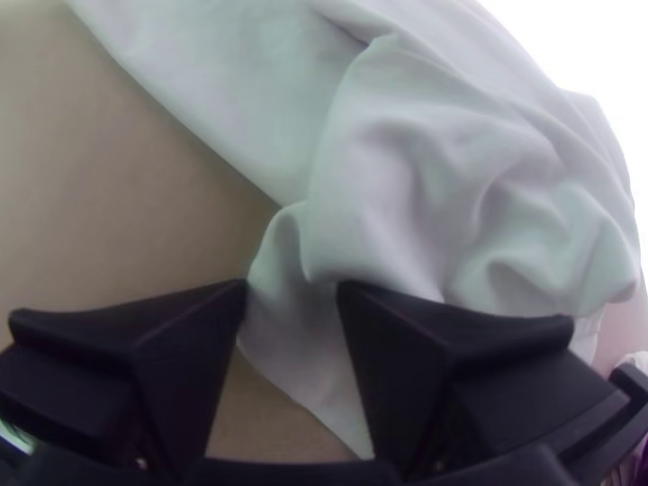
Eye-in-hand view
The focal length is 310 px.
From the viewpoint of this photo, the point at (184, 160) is 129 mm away.
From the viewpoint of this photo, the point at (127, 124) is 125 mm away.
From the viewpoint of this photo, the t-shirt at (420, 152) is 99 mm away.
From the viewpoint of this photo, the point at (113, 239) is 112 mm away.
